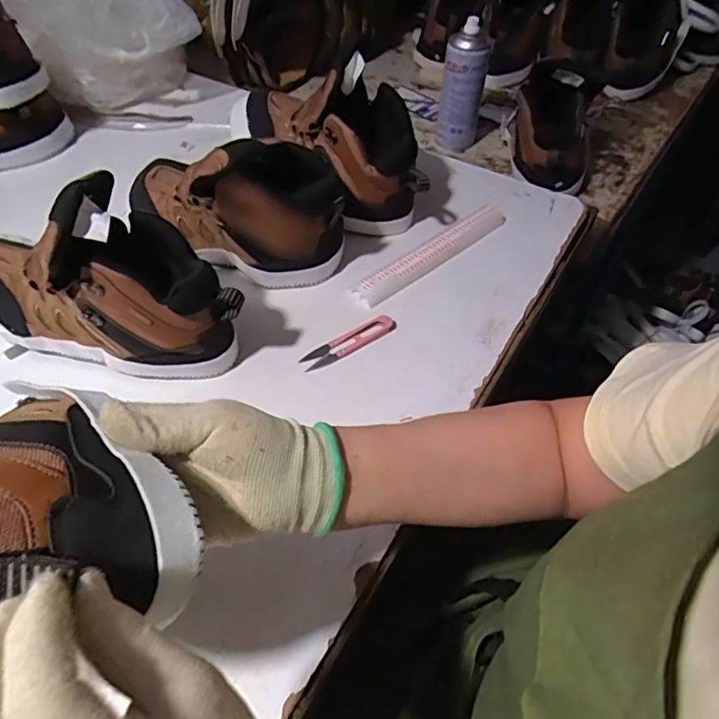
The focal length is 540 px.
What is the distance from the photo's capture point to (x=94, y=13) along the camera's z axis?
2.411ft

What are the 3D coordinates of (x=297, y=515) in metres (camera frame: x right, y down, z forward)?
(-0.033, 0.085, 0.293)

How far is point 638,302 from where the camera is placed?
1.385 meters

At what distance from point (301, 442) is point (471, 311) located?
0.327 metres

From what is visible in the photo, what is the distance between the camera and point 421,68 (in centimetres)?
105.0

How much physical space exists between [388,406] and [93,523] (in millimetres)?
323

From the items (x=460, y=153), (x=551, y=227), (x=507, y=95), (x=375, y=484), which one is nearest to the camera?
(x=375, y=484)

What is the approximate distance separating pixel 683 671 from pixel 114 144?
86.3cm

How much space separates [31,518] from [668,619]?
0.225 meters

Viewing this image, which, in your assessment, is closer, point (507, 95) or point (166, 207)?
point (166, 207)

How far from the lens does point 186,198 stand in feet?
1.844

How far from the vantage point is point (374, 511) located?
1.051 ft

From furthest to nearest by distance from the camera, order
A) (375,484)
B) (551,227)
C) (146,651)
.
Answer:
(551,227) > (375,484) > (146,651)

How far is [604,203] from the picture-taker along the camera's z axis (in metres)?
0.791

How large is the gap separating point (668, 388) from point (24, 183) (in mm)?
790

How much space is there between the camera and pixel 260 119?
688 millimetres

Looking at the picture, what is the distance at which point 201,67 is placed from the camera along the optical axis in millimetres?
989

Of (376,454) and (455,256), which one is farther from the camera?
(455,256)

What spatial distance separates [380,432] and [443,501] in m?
0.061

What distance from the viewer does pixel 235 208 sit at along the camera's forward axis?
1.767 ft

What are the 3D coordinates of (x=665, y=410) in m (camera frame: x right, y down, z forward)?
(0.161, 0.027, 0.285)

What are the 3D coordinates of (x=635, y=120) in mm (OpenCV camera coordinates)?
(484, -419, 943)
